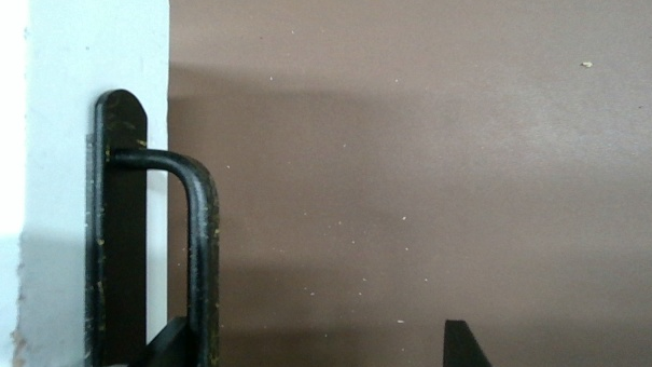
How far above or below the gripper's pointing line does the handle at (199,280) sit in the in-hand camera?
up by 1.3 in
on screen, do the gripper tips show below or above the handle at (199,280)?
below
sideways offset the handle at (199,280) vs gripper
left by 1.5 in
